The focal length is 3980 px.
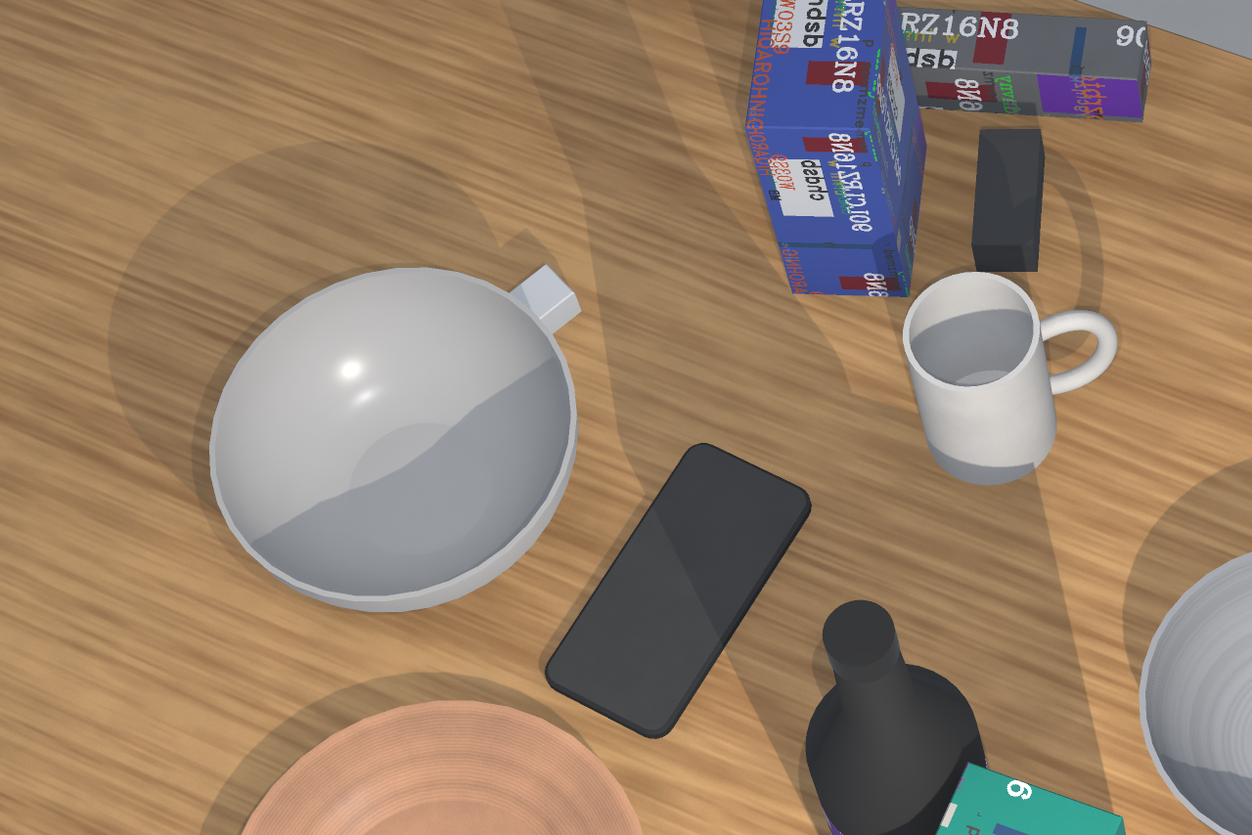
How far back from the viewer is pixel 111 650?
203.5cm

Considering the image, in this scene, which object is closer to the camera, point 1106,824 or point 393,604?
point 1106,824

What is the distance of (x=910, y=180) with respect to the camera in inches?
80.15

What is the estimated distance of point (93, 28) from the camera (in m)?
2.222

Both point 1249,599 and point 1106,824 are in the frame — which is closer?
point 1106,824

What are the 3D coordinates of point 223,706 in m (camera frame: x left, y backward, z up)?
(0.203, -2.009, -0.146)

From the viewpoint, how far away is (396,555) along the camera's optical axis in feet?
6.649

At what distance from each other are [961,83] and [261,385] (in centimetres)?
39.5

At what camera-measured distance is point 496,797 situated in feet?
6.405

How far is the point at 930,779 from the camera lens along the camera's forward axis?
67.08 inches

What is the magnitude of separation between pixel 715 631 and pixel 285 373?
0.266 meters

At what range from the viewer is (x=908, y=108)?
2.020 metres

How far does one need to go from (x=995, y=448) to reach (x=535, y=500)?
236 mm

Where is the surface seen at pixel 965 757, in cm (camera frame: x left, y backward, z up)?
(-14.7, -171.5, -14.7)

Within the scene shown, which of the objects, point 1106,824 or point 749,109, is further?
point 749,109

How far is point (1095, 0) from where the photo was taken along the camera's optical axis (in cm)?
282.9

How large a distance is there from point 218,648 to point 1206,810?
1.679 ft
